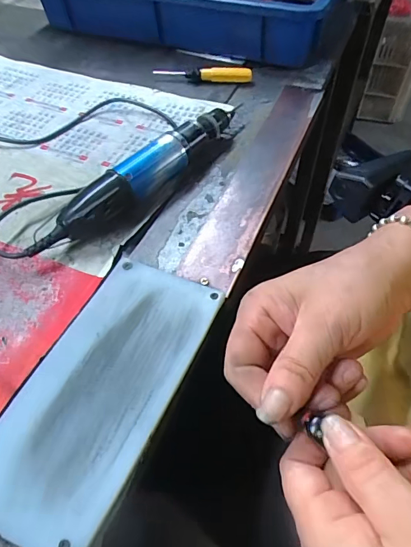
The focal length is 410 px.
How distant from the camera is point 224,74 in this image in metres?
0.517

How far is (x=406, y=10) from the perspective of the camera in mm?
1624

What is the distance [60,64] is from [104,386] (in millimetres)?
513

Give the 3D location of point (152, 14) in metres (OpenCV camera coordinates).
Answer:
(-0.071, -0.346, 0.552)

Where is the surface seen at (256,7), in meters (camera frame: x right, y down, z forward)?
(0.060, -0.314, 0.488)

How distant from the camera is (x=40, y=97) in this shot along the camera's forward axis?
0.533 m

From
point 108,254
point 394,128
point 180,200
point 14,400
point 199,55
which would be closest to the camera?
point 14,400

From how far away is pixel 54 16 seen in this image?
24.65 inches

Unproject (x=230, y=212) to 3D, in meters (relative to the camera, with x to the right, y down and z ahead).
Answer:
(0.023, -0.056, 0.381)

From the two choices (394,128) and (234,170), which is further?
(394,128)

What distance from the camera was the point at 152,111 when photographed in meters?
0.489

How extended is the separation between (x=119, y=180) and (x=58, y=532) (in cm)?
26.0

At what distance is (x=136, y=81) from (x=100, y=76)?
2.22 inches

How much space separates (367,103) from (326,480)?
1.624 m

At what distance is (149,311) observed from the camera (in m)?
0.313

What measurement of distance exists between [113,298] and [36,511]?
14.7cm

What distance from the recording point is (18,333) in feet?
1.031

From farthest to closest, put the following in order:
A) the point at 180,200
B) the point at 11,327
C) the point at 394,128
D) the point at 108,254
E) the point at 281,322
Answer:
the point at 394,128, the point at 180,200, the point at 108,254, the point at 11,327, the point at 281,322

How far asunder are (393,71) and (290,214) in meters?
0.795

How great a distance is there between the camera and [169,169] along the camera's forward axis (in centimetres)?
39.2

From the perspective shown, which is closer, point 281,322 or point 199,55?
point 281,322

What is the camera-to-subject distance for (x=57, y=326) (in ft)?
1.021

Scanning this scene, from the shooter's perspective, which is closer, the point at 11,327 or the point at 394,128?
the point at 11,327
